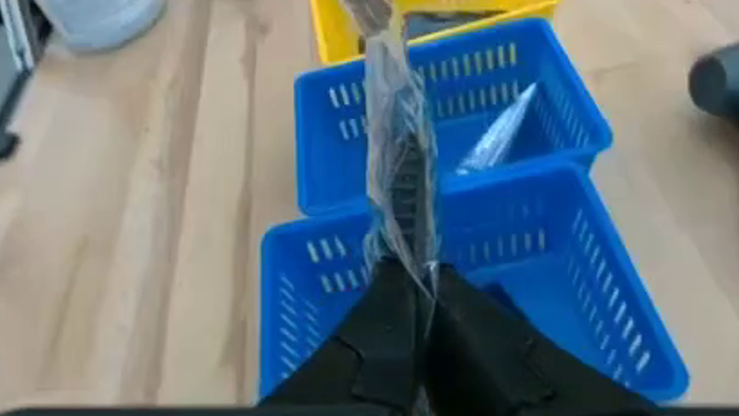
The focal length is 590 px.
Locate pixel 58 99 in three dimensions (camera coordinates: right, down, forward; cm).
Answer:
(-27.8, -9.7, 50.8)

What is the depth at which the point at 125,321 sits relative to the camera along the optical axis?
0.337 metres

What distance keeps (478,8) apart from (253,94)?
18.7cm

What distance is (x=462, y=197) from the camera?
27.3 centimetres

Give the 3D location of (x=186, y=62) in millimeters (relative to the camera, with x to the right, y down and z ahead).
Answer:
(-160, -128, 500)

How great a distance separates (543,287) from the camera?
0.292m

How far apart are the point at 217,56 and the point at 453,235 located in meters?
0.303

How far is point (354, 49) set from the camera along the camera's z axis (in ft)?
1.474

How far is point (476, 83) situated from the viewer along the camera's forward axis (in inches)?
14.26

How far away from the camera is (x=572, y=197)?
0.892ft

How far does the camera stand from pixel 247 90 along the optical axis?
0.454 m

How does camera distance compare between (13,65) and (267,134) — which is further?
(13,65)

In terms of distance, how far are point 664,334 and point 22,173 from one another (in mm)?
453

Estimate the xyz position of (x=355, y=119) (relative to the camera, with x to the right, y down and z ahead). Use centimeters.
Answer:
(-0.9, -5.7, 37.2)

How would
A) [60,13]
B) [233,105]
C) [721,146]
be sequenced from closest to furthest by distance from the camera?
1. [721,146]
2. [233,105]
3. [60,13]

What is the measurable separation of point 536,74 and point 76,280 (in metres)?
0.312

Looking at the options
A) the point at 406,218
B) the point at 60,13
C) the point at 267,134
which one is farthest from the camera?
the point at 60,13

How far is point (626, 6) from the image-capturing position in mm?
417

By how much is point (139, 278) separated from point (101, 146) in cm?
14.8

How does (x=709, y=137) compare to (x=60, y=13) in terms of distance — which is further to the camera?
(x=60, y=13)

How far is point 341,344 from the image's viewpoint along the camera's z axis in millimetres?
72

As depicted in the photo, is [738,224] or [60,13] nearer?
[738,224]

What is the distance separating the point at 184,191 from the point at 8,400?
0.522 ft
